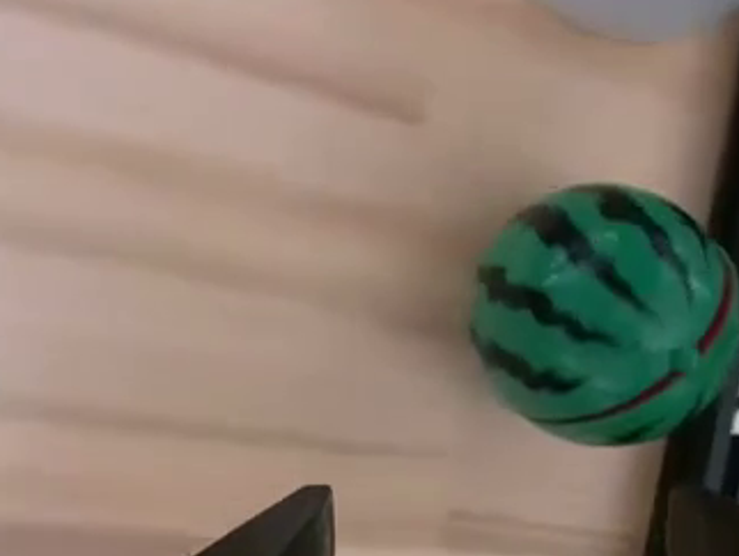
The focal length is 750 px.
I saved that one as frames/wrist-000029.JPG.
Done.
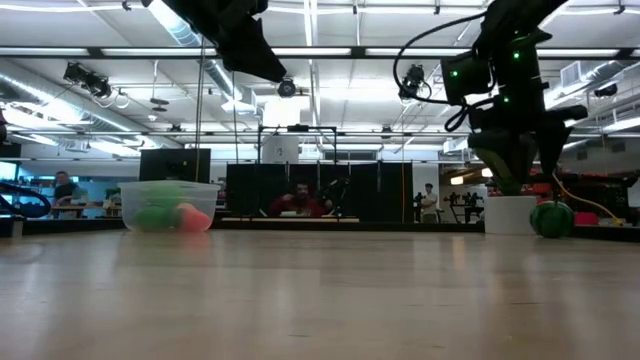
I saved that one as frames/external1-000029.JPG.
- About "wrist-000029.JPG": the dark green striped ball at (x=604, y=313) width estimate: 2.4 in
